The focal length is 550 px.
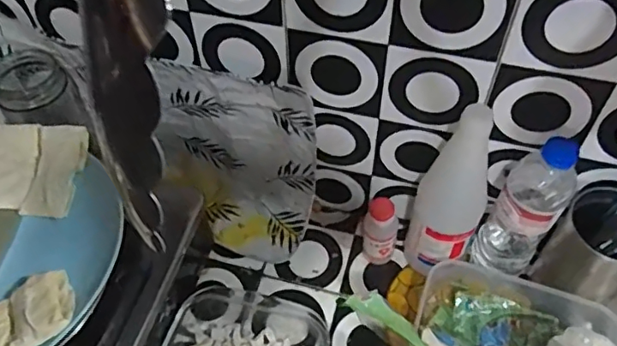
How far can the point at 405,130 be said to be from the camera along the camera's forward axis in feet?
1.963

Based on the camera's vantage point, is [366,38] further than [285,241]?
No

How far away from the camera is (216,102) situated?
0.627 m

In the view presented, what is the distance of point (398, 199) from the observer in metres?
0.707

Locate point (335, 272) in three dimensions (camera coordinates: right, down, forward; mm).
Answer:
(34, 126, 691)

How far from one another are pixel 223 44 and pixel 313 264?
29.6 cm

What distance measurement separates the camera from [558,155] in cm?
51.1

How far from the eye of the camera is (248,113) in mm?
627

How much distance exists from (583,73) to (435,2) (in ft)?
0.470

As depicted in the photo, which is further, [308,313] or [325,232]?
[325,232]

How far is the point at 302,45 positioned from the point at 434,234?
251 mm

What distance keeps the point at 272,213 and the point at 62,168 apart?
0.276m

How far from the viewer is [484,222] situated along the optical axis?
0.638 metres

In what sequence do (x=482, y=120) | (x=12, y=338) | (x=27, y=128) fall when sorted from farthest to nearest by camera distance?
(x=27, y=128) → (x=482, y=120) → (x=12, y=338)

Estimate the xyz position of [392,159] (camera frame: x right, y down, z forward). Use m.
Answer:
(0.098, -0.015, 0.637)

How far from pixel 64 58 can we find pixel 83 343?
32.4 cm

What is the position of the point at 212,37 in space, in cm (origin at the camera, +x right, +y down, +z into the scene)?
(-10.0, -14.1, 56.8)

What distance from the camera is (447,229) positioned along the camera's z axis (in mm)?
595

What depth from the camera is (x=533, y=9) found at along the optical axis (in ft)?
1.455

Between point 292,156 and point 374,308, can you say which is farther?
point 292,156

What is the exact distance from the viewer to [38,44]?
0.639 meters

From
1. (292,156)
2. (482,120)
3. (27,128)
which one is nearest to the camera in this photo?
(482,120)

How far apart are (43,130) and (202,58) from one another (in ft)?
0.600
